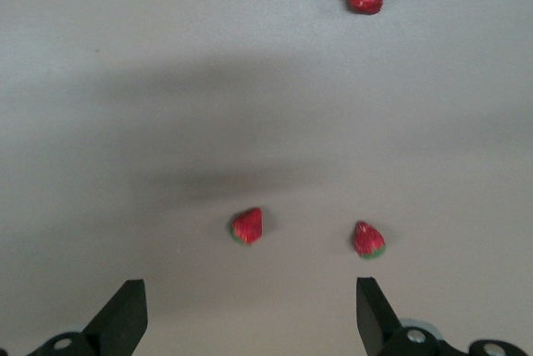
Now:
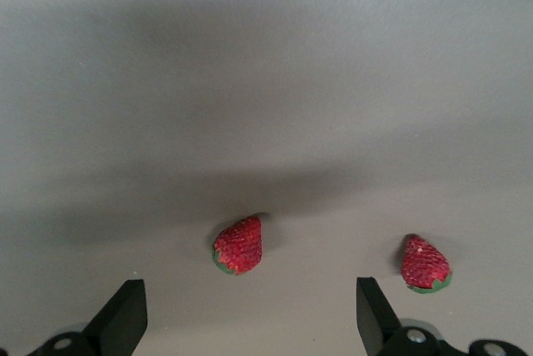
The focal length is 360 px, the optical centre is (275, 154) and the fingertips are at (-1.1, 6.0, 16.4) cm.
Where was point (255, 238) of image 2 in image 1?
[258, 221]
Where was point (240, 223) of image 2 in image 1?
[247, 212]
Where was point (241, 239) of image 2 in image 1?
[248, 220]
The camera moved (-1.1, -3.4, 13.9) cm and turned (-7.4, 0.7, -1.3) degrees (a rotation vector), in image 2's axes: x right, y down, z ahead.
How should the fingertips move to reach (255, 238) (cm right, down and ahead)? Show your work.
Same point in image 1: (258, 221)
Lens distortion: small
Corrected for the turn = (258, 221) rotated by (7.4, -0.7, 1.3) degrees = (253, 173)
Shift in y = 173 - 238 = -65 px
Pixels from centre = 173 - 154 = 19 px
Depth = (focal length × move down - pixels from centre × move ahead) / shift = (360 × (-3.4) - 19 × 13.9) / (-65) = (-1224 - 264.1) / (-65) = -1488.1 / (-65) = 22.9 cm
Right of the camera = (x - centre x) × depth / focal length = (255 - 275) × 22.9 / 360 = -1.3 cm
Down from the camera = (y - centre y) × depth / focal length = (238 - 154) × 22.9 / 360 = 5.3 cm
Offset = (right, down, depth) - fingertips = (-1.3, 5.3, 22.9) - (-1.1, 6.0, 16.4) = (-0.2, -0.7, 6.5) cm
Between the fingers? no
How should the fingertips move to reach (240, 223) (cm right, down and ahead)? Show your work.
Same point in image 1: (247, 212)
Lens distortion: small
Corrected for the turn = (247, 212) rotated by (7.4, -0.7, 1.3) degrees = (242, 164)
Shift in y = 164 - 223 = -59 px
Pixels from centre = 164 - 154 = 10 px
Depth = (focal length × move down - pixels from centre × move ahead) / shift = (360 × (-3.4) - 10 × 13.9) / (-59) = (-1224 - 139) / (-59) = -1363 / (-59) = 23.1 cm
Right of the camera = (x - centre x) × depth / focal length = (240 - 275) × 23.1 / 360 = -2.2 cm
Down from the camera = (y - centre y) × depth / focal length = (223 - 154) × 23.1 / 360 = 4.4 cm
Offset = (right, down, depth) - fingertips = (-2.2, 4.4, 23.1) - (-1.1, 6.0, 16.4) = (-1.1, -1.6, 6.7) cm
Between the fingers? no
